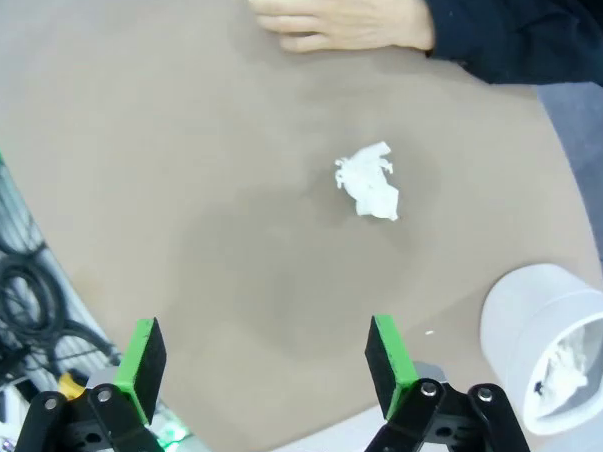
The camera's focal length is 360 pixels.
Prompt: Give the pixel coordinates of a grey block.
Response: The camera can't see the grey block from here.

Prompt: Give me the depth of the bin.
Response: 9.9 inches

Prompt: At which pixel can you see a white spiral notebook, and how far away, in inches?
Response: I'd need a view that shows the white spiral notebook, and this one doesn't.

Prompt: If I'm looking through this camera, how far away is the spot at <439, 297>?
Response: 14.7 inches

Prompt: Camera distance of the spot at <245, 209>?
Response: 14.6 inches

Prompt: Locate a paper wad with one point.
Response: <369, 185>

